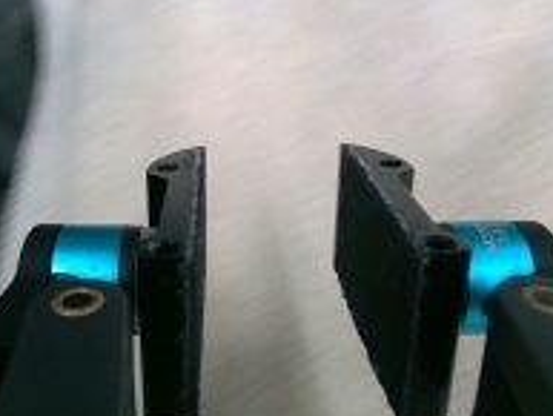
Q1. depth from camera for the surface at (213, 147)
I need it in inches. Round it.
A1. 7 inches

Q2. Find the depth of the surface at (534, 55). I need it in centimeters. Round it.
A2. 18 centimeters

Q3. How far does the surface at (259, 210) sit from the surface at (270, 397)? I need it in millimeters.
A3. 46 millimeters

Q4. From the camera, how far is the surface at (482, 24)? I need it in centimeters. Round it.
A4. 19 centimeters

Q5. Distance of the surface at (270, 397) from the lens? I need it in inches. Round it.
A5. 5 inches

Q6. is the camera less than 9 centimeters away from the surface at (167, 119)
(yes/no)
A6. no

